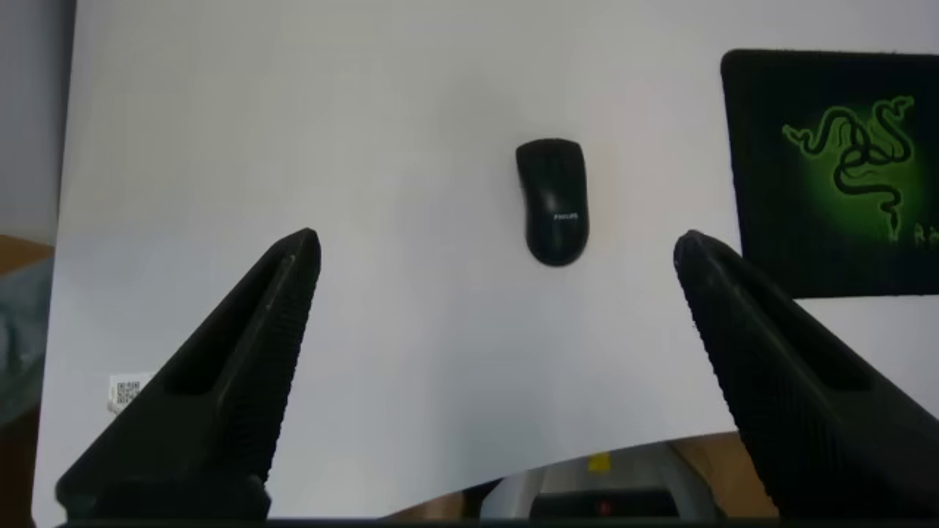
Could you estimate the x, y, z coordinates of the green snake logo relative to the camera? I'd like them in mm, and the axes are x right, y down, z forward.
(408, -116, 468)
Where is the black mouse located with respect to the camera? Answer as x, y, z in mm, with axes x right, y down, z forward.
(74, -86, 396)
